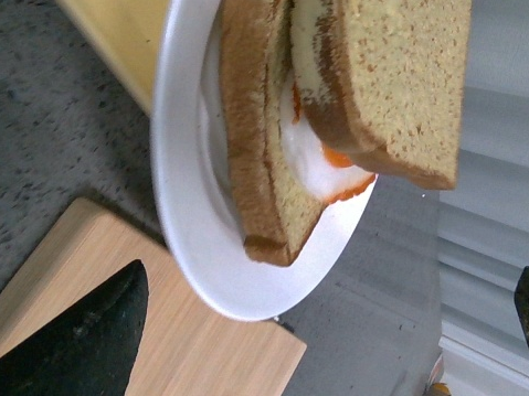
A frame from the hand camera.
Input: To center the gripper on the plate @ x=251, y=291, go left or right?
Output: Left.
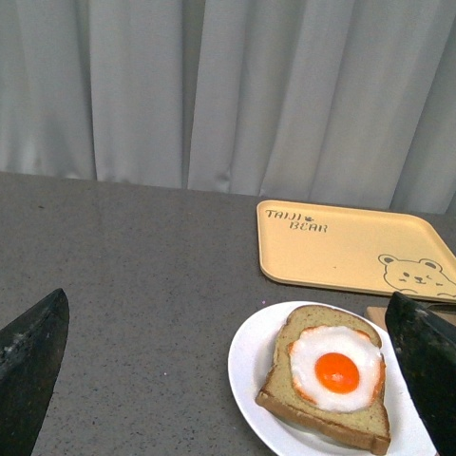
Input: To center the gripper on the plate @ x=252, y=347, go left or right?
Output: Right.
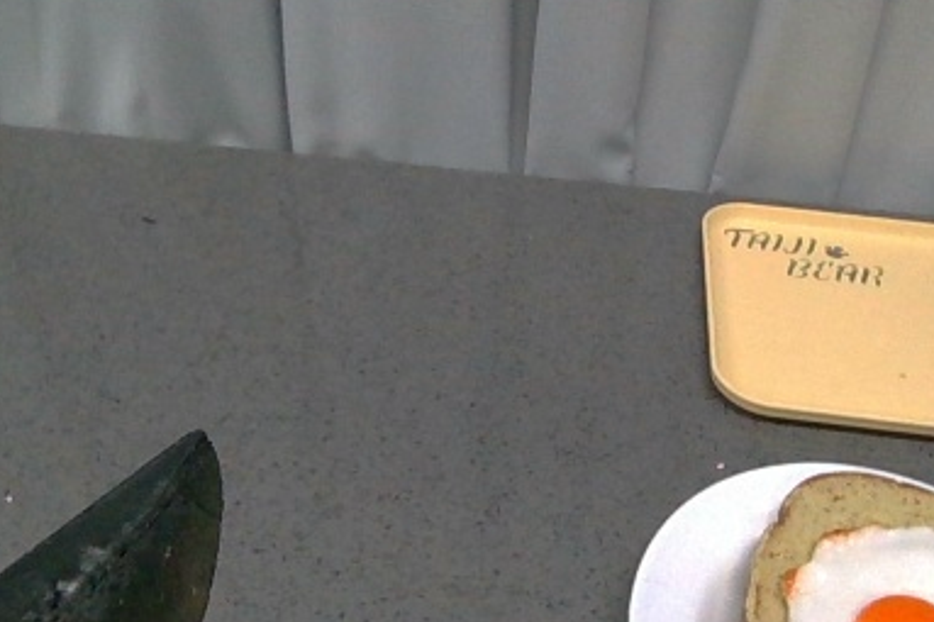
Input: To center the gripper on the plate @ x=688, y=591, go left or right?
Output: Right.
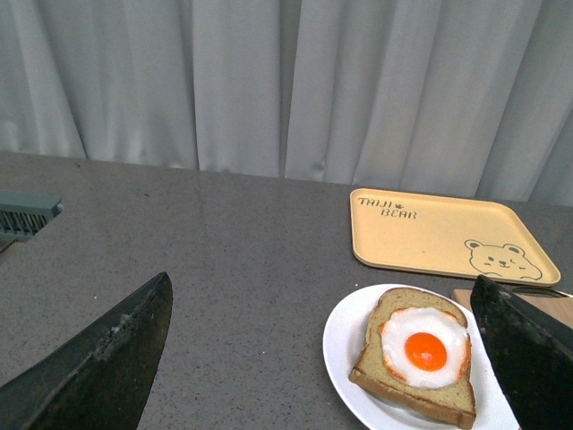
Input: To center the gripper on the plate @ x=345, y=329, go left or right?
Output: Right.
